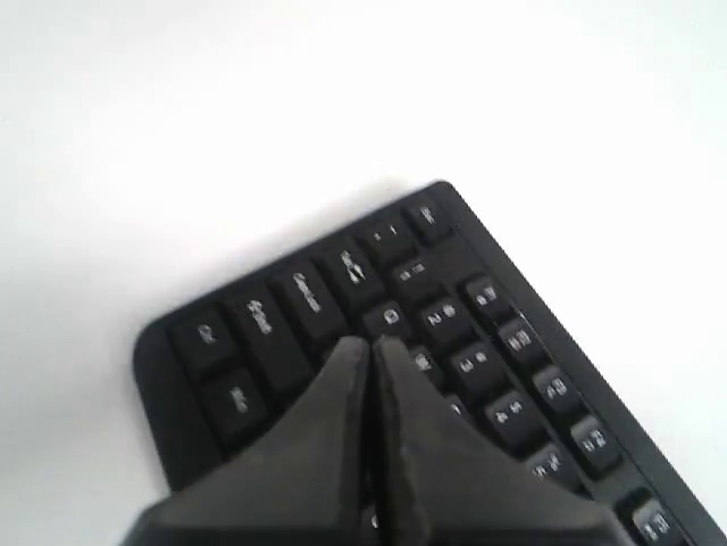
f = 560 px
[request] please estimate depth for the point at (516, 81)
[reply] 28.8 cm
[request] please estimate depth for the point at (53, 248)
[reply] 22.2 cm
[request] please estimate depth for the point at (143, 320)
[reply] 21.1 cm
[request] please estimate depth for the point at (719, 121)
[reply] 28.6 cm
